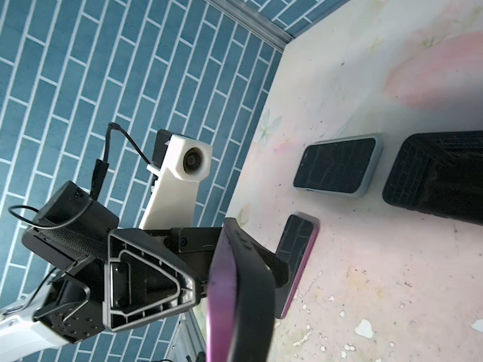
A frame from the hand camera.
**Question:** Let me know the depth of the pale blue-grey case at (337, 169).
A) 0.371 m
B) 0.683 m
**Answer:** A)

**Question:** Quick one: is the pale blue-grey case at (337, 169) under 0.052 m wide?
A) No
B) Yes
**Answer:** A)

